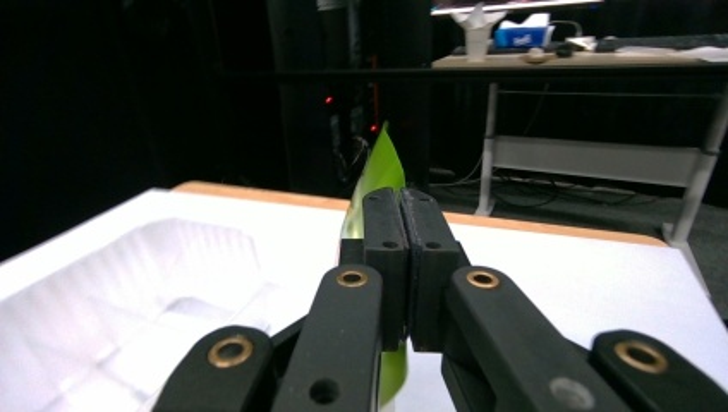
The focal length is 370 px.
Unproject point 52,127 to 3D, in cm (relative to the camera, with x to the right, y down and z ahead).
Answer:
(-87.5, -21.9, 104.2)

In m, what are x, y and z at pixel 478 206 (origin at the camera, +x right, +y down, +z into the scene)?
(0.555, 0.006, 1.803)

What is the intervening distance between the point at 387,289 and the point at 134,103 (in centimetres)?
143.7

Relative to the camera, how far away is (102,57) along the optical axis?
113.3 centimetres

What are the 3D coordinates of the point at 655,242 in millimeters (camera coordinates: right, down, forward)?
(328, 42, 416)

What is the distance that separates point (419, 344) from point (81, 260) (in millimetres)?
336

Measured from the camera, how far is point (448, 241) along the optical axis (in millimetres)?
81

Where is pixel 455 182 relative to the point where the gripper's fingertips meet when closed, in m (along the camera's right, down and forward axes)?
(0.488, -0.129, 1.892)

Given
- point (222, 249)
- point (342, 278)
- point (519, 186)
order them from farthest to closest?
point (519, 186) > point (222, 249) > point (342, 278)

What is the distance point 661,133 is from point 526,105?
1.757 feet

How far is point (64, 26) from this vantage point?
3.404 feet

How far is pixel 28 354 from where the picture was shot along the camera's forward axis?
0.279m

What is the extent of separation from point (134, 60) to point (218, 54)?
29.0cm

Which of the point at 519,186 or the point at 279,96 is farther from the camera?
the point at 519,186

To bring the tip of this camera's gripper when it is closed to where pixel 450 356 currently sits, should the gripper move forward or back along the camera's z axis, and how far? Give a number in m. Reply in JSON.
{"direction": "back", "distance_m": 0.035}

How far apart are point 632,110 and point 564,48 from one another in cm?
70.3

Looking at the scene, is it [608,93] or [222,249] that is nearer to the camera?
[222,249]

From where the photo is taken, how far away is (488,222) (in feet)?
1.665

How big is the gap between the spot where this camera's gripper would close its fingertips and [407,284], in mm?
31

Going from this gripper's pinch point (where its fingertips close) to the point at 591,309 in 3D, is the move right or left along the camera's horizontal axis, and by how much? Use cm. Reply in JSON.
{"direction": "right", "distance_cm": 19.7}

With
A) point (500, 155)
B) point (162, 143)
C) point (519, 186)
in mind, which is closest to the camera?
point (162, 143)

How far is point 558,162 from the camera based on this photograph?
5.026 feet

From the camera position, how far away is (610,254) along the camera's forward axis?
1.312 feet

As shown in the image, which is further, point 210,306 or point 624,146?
point 624,146

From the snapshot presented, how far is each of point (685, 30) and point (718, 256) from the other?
0.854 metres

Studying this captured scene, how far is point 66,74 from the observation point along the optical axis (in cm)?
105.3

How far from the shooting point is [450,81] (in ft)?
3.489
